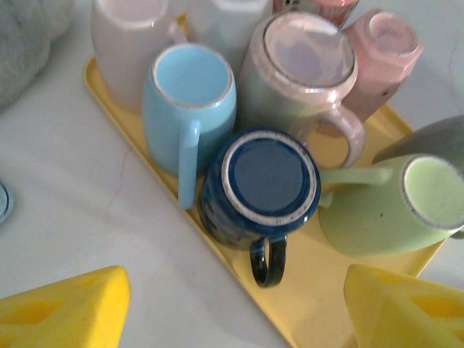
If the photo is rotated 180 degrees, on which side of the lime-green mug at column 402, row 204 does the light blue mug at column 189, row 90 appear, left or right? Right.
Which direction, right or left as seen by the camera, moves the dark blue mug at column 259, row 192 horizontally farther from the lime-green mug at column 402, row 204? Left.
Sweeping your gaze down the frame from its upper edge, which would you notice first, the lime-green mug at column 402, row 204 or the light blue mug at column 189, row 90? The light blue mug.
